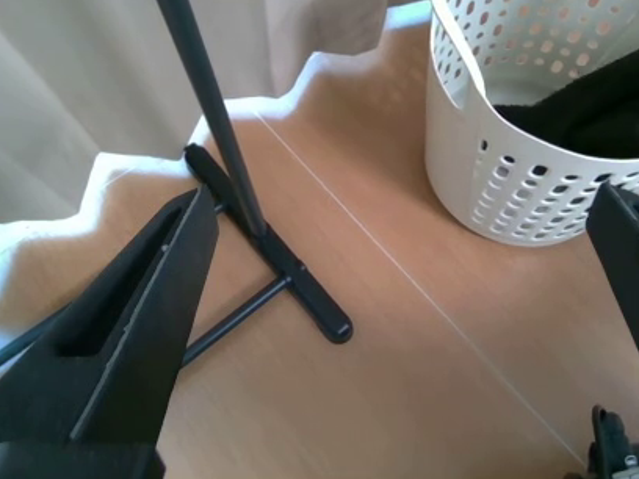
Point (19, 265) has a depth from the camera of 80.0cm.
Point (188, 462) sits 67.5cm from the camera.
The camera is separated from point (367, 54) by 93.9cm.
